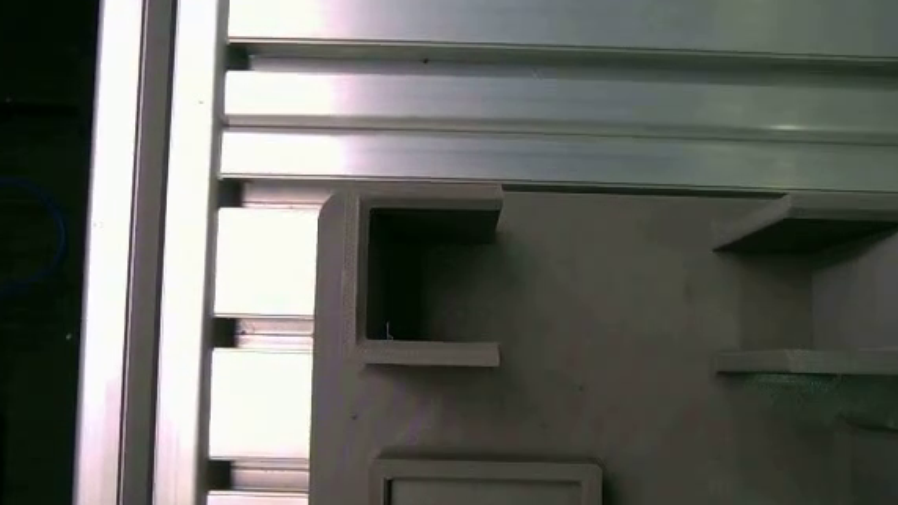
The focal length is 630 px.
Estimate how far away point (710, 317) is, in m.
0.169
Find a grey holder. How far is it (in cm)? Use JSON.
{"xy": [839, 271], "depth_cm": 15.6}
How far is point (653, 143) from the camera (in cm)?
17.9
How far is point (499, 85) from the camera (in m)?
0.181
